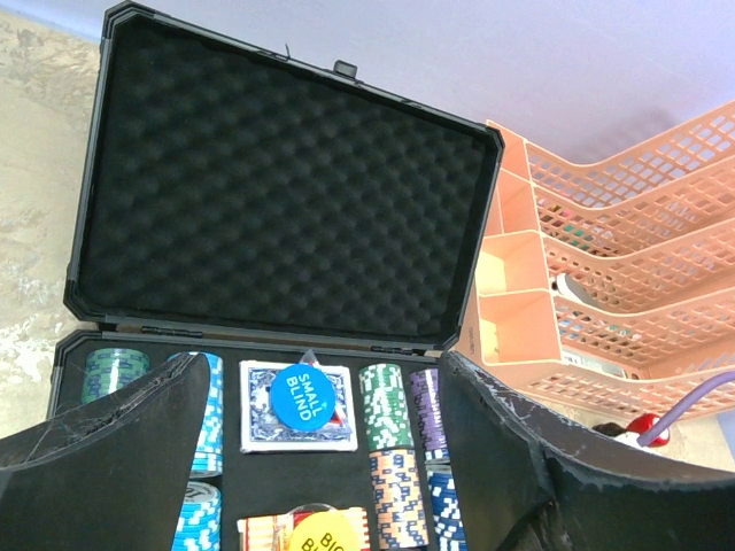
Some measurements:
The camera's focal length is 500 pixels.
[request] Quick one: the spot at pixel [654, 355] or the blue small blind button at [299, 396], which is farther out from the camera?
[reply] the spot at pixel [654, 355]
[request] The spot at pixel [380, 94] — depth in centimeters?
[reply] 39.4 cm
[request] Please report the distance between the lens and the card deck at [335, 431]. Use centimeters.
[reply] 36.8 cm
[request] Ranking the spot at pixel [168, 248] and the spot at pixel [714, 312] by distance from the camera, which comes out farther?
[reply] the spot at pixel [714, 312]
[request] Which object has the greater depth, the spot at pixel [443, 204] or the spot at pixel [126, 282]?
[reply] the spot at pixel [443, 204]
